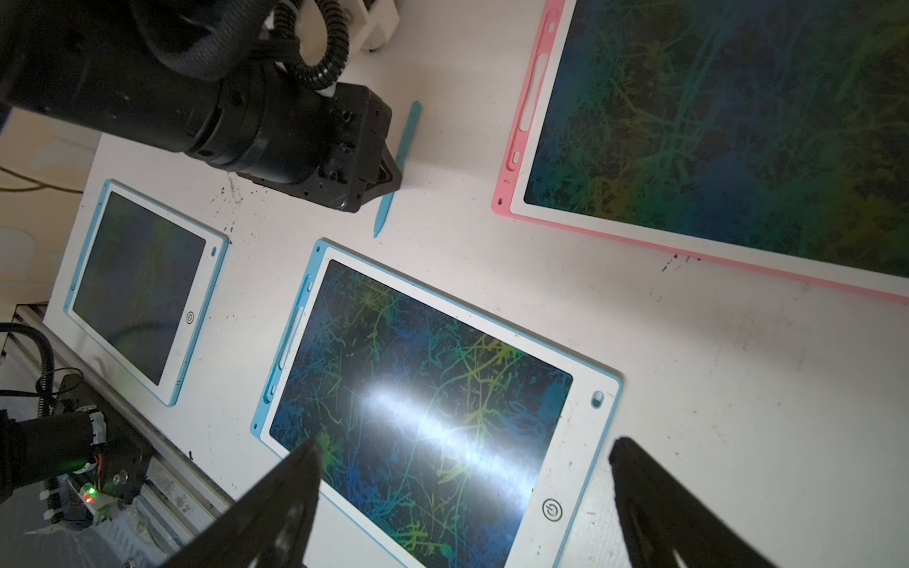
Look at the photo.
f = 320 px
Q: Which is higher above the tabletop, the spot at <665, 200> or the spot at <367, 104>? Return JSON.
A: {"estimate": "spot at <367, 104>"}
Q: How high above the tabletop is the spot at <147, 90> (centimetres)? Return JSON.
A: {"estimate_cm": 16.4}
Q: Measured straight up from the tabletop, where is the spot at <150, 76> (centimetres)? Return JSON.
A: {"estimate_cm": 16.5}
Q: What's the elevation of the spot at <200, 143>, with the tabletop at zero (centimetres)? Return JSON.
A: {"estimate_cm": 13.8}
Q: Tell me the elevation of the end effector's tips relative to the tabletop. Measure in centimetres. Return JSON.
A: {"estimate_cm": 14.1}
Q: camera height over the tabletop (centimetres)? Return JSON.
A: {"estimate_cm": 23.6}
